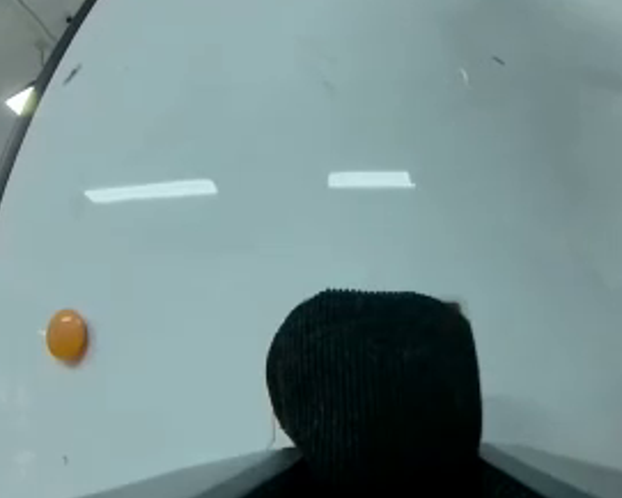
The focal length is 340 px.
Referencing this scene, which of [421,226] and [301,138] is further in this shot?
[301,138]

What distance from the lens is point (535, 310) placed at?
0.16 metres

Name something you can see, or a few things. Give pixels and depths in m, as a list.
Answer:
- eraser (372, 393): 0.080 m
- whiteboard (437, 205): 0.186 m

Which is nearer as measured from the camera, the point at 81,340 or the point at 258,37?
the point at 81,340

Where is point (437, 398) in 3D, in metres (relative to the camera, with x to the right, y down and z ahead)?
(0.031, 0.038, 0.079)

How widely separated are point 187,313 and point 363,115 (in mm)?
161

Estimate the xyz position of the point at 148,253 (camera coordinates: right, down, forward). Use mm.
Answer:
(-98, 2, 204)

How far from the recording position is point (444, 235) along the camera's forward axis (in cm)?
17.9

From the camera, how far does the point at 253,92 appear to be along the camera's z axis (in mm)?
239

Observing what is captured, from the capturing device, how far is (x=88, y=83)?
280mm

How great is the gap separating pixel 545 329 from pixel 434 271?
0.220 feet

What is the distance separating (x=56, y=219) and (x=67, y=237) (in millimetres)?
23

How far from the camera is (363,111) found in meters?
0.22

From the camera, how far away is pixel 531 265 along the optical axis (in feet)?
0.54

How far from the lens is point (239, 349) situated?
0.17 metres

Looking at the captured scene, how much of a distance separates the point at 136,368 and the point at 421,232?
0.17 m

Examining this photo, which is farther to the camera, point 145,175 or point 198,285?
point 145,175

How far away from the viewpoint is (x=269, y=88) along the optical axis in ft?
0.78
